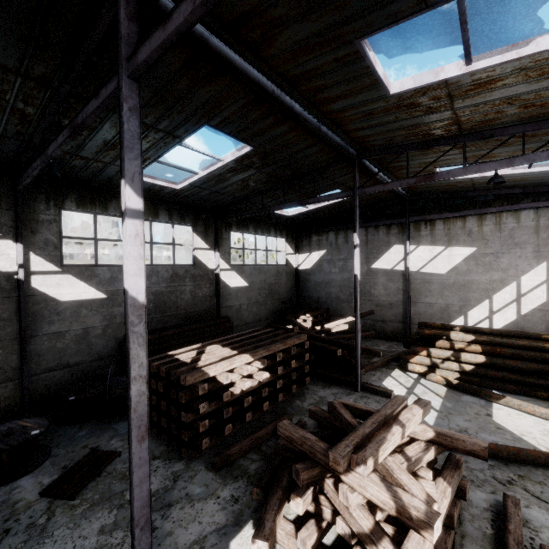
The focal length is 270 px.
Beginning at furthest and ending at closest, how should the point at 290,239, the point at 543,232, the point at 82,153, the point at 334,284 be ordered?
the point at 290,239 → the point at 334,284 → the point at 543,232 → the point at 82,153

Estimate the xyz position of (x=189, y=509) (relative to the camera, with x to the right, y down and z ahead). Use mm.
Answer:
(-1636, 4514, 5262)

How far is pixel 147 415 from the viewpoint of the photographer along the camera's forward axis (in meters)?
3.95

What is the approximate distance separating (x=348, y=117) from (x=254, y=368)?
25.3ft

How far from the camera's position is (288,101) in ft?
21.9

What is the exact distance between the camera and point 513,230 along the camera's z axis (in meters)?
13.3

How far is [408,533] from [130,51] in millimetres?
7684

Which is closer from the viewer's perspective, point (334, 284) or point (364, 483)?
point (364, 483)

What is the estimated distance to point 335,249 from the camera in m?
19.1

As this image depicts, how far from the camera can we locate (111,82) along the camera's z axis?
13.3 feet

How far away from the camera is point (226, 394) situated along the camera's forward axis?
727 centimetres

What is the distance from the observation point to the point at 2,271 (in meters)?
8.54

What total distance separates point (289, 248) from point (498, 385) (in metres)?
14.0

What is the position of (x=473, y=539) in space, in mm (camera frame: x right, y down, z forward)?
(3332, 4440, 4605)

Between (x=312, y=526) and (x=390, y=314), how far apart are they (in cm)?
1427

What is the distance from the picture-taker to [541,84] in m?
5.60

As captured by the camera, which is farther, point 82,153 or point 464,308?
point 464,308

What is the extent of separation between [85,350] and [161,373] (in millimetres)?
5039

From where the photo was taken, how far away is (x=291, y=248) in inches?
814

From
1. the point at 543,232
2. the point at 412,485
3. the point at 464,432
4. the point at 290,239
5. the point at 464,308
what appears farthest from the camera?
the point at 290,239

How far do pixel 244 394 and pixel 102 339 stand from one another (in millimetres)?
6450

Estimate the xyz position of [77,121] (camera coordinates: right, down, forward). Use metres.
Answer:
(-3.60, -2.80, 5.02)

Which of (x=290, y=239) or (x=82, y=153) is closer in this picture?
(x=82, y=153)
